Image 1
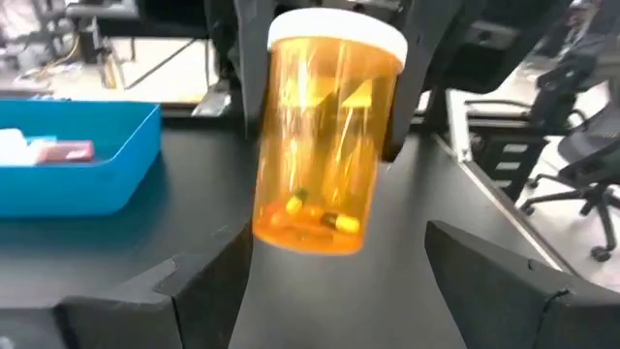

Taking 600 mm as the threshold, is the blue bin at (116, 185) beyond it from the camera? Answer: no
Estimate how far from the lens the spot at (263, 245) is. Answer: 316 mm
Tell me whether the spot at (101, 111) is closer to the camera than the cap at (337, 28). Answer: no
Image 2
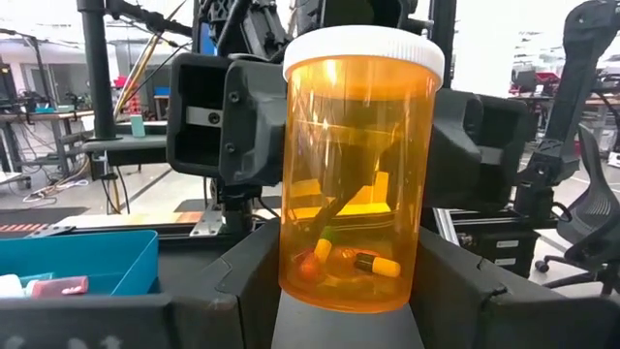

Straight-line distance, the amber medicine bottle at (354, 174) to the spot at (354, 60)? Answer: 27 mm
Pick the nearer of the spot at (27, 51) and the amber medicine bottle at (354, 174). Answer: the amber medicine bottle at (354, 174)
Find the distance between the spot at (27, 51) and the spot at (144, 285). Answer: 4554 mm
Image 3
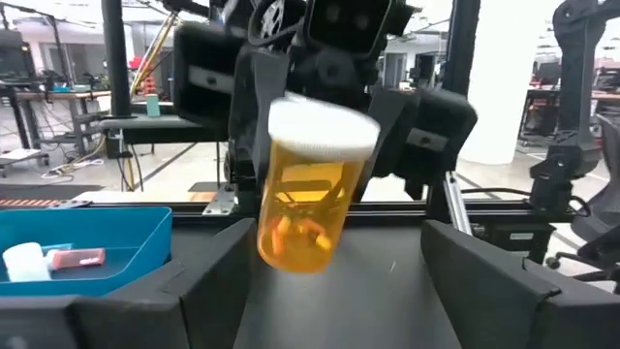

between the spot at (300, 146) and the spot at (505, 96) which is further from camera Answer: the spot at (505, 96)
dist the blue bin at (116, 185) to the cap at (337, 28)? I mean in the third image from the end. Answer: 329 mm
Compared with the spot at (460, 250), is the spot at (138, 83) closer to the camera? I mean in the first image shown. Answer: no
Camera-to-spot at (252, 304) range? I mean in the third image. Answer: 375 mm
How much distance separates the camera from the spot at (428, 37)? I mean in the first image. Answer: 113 mm
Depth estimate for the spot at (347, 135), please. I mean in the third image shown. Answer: 117 mm
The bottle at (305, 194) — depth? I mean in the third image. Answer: 122 mm
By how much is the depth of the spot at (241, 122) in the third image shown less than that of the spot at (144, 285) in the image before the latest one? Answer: 232 mm
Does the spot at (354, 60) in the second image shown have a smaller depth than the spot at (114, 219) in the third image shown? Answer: yes
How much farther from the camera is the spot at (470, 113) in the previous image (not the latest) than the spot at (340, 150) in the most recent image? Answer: 43 mm
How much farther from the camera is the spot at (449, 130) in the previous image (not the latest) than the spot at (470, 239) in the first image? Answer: 31 mm
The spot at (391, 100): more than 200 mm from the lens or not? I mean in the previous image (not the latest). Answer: no
